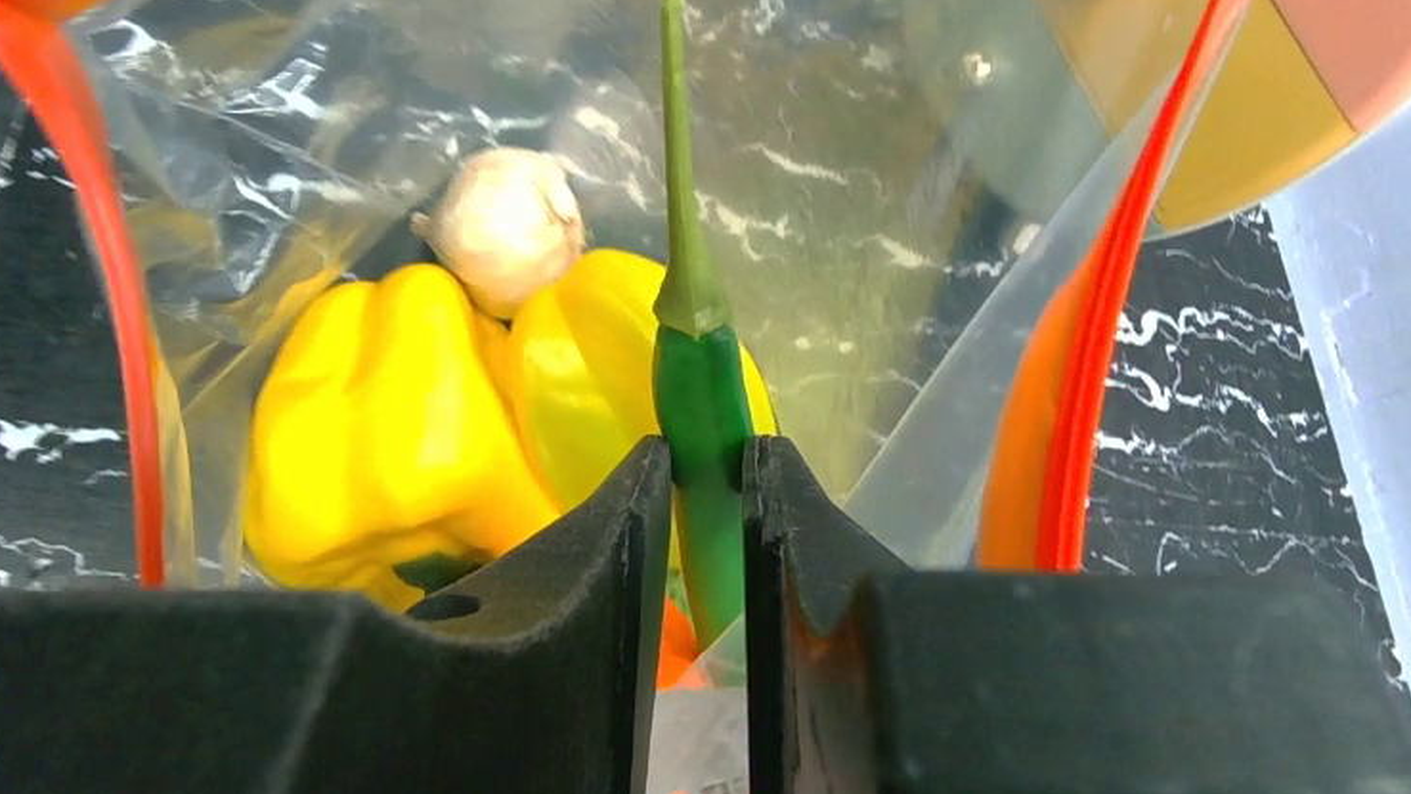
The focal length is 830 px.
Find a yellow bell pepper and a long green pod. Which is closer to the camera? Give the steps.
Yellow bell pepper: pixel (390, 479), depth: about 17.9 cm
Long green pod: pixel (700, 398), depth: about 13.8 cm
Comparison: 13.8 < 17.9
Answer: long green pod
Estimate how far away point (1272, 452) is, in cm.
51.2
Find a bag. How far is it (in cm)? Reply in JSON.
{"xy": [266, 58], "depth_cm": 28.6}
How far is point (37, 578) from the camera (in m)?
0.220
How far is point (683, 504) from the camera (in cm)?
14.5
